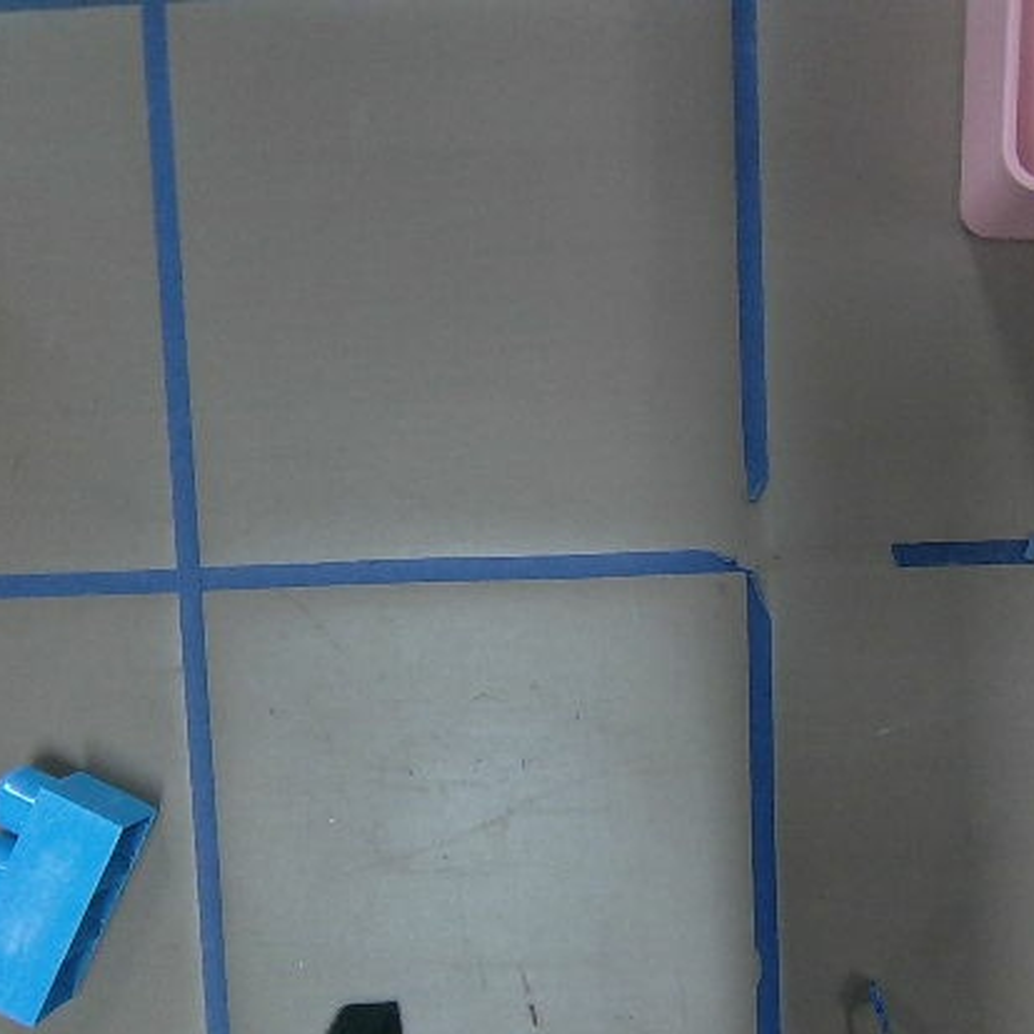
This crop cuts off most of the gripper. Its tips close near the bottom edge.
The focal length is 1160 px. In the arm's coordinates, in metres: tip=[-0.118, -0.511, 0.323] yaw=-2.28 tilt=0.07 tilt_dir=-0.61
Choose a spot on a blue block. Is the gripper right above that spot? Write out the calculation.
Blue block: at (46, 880)
Spot straight below the gripper: (718, 709)
Gap right in the image ~ -0.275 m
Gap up in the image ~ -0.062 m
Image right, in the arm's axes = (cos(yaw), sin(yaw)) = (cos(-2.28), sin(-2.28)) = (-0.651, -0.759)
Image up, in the arm's axes = (-sin(yaw), cos(yaw)) = (0.759, -0.651)
Move = gap right * image right + gap up * image up = -0.275 * (-0.651, -0.759) + (-0.062) * (0.759, -0.651) = (0.132, 0.249) m
Target = tip + move = (-0.118, -0.511) + (0.132, 0.249) = (0.014, -0.262) m
Distance to move = sqrt(0.132**2 + 0.249**2) = 0.282 m
Lined up (within 0.02 m)? 0.282 >= 0.02, so no
